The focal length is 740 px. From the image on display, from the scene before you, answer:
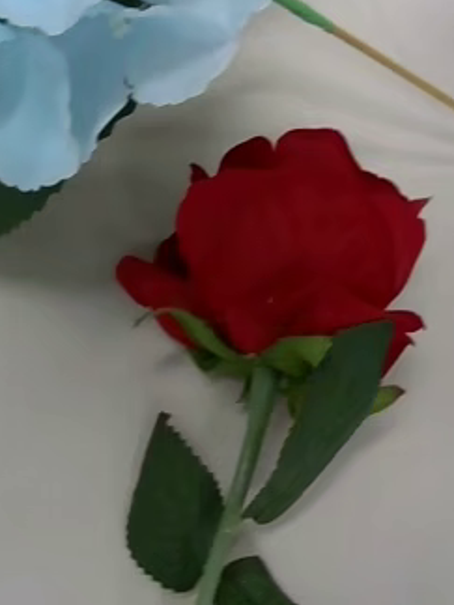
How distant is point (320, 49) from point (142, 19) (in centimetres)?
15.5

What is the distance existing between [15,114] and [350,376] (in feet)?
0.35

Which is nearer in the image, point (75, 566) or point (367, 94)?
point (75, 566)

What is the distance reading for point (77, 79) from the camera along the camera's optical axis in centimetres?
15.7

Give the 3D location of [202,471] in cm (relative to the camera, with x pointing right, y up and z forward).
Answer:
(-0.7, -5.3, 22.8)

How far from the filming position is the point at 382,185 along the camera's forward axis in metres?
0.21

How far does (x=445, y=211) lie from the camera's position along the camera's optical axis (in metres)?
0.29

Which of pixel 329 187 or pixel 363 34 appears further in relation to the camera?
pixel 363 34

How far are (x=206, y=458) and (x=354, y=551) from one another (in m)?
0.06

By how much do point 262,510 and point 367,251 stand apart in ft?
0.28

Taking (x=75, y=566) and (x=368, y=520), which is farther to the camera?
(x=368, y=520)

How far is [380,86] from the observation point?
0.29m

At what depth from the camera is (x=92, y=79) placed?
0.16 m

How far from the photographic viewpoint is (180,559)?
220mm

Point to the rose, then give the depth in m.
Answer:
[292,243], 0.194 m

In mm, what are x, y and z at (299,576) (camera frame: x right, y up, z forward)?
(24, -90, 238)

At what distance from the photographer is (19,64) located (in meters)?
0.16

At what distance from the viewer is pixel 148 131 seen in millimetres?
255
